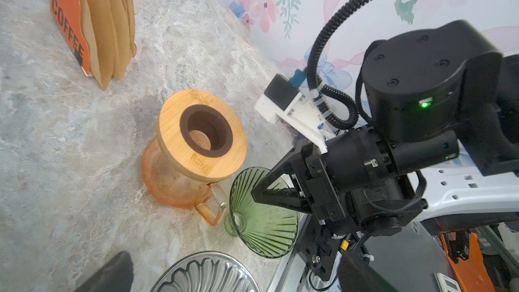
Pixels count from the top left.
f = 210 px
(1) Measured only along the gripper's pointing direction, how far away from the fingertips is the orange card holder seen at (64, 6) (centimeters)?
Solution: around 25.5 centimeters
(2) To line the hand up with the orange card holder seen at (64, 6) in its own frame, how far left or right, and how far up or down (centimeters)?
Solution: left: 21.6 centimeters, up: 10.7 centimeters
